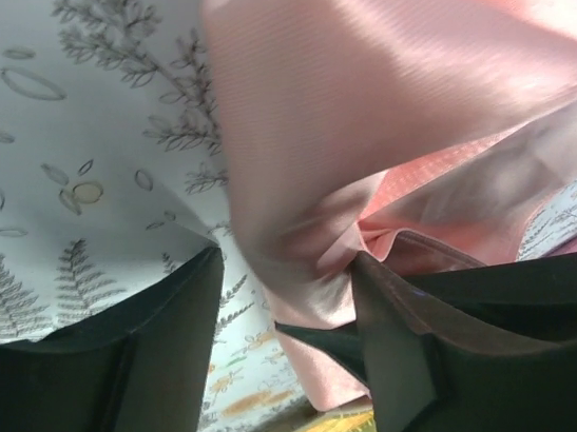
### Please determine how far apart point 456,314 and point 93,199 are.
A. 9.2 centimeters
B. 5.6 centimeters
A

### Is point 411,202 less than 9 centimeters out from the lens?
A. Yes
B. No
B

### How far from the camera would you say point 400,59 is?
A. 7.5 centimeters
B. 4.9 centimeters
A

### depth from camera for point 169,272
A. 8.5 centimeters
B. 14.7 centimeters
B

